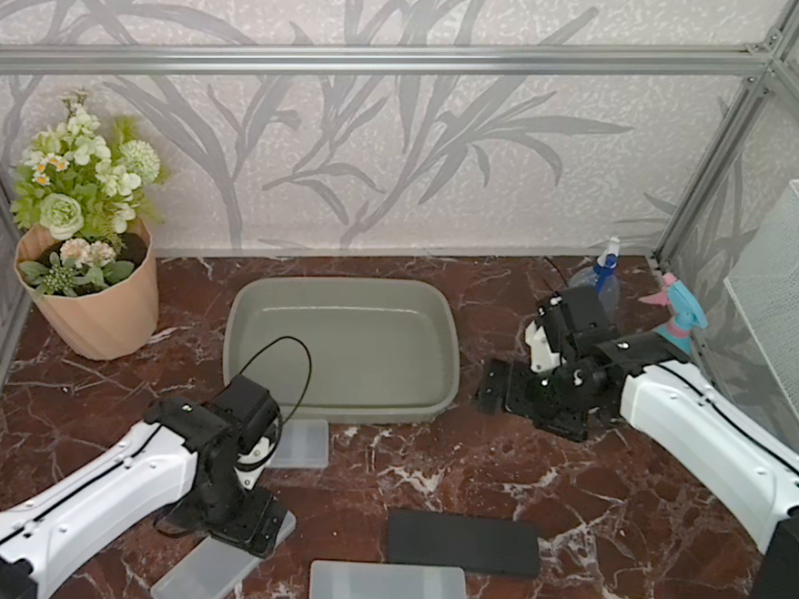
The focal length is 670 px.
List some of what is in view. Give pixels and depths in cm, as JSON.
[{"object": "artificial green white flowers", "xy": [81, 187], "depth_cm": 91.9}]
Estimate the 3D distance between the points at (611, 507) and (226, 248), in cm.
77.9
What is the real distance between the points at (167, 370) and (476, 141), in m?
0.63
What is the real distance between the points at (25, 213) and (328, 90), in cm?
47.6
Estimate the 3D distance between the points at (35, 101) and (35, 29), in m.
0.12
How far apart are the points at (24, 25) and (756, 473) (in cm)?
100.6
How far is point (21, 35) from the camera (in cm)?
94.9
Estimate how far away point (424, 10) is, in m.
0.93
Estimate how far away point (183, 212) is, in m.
1.20
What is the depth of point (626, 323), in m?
1.14
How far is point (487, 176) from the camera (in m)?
1.15
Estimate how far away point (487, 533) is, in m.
0.90
